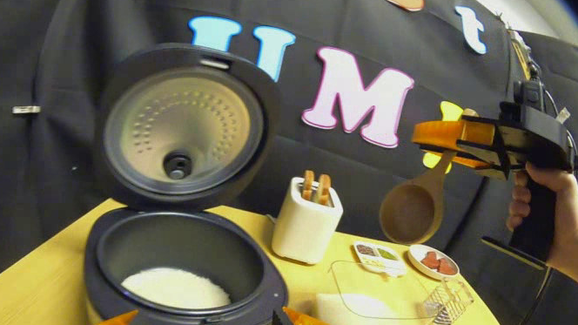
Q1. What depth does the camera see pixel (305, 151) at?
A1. About 88.3 cm from the camera.

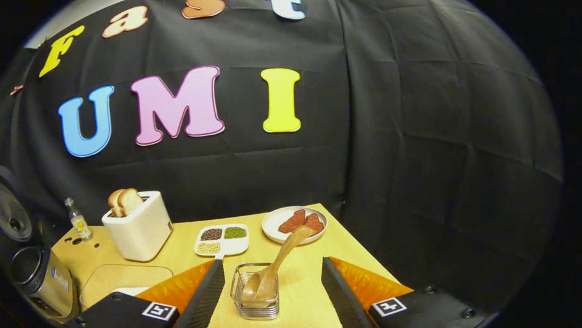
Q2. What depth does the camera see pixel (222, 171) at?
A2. About 72.5 cm from the camera.

